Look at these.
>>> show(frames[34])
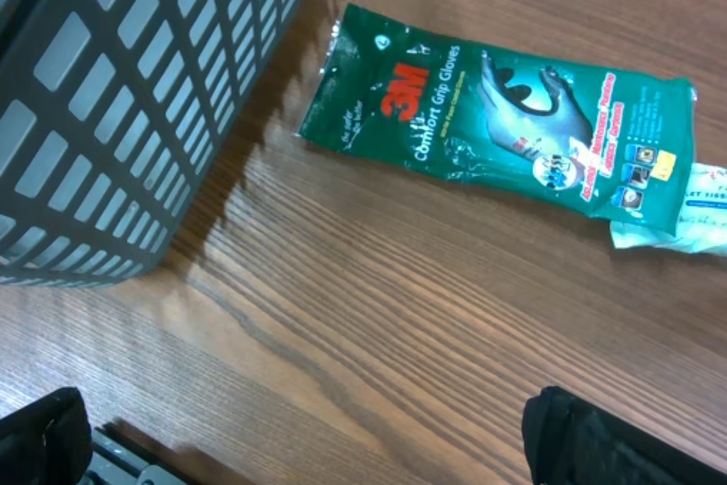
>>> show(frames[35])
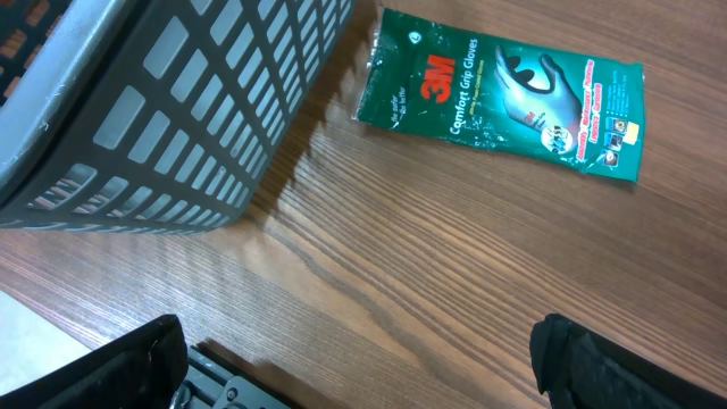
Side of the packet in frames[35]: right.
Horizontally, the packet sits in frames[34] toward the right.
